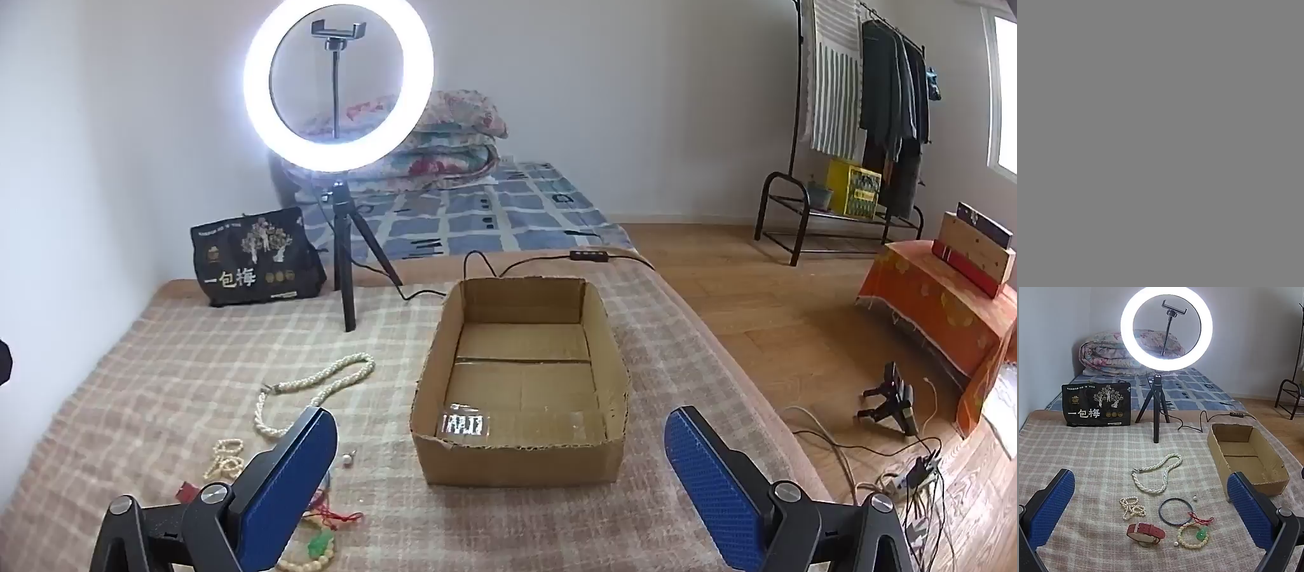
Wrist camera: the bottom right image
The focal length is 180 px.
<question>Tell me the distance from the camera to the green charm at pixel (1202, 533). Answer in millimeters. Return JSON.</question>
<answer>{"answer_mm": 305}</answer>
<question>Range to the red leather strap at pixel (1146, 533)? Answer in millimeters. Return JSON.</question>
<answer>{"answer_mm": 255}</answer>
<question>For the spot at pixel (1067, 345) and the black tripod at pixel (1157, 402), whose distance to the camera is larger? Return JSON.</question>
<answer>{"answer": "spot at pixel (1067, 345)"}</answer>
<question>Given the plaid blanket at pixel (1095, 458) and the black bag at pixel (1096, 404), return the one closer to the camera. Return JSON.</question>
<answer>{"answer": "plaid blanket"}</answer>
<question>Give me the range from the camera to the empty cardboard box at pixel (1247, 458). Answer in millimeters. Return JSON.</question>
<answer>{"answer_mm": 514}</answer>
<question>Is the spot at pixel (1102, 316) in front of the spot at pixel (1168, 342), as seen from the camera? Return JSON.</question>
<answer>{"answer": false}</answer>
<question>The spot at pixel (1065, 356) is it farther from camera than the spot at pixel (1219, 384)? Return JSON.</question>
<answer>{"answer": false}</answer>
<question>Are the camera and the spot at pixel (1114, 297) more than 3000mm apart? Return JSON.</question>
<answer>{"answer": false}</answer>
